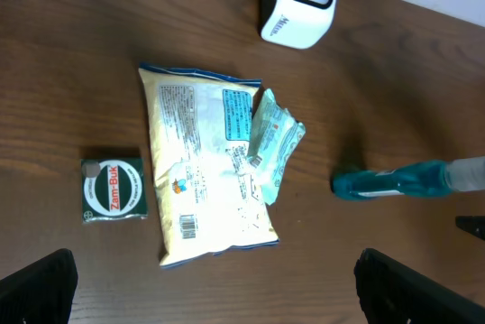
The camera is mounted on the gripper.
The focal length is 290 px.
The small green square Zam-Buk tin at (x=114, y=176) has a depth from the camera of twenty-nine centimetres.
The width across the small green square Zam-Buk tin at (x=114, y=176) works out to six centimetres.
